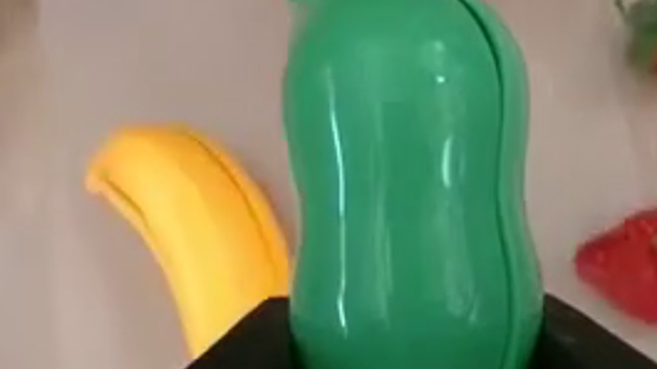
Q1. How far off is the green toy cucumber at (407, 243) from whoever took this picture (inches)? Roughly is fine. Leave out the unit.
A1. 3

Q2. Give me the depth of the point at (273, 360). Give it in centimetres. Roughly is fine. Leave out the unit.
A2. 9

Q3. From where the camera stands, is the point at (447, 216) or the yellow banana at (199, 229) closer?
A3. point at (447, 216)

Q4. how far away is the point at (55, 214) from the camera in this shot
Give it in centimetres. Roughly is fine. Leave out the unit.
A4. 27

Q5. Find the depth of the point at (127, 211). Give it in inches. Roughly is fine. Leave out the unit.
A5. 10

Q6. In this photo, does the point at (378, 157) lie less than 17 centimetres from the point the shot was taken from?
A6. yes

